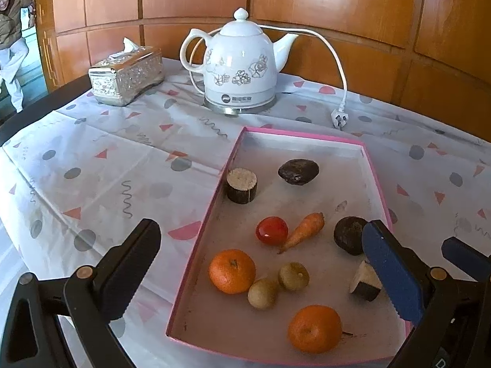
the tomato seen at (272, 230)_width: 3.1cm
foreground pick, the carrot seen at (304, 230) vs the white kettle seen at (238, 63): The carrot
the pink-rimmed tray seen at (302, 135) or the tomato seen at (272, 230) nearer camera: The tomato
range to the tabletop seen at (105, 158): 32.0cm
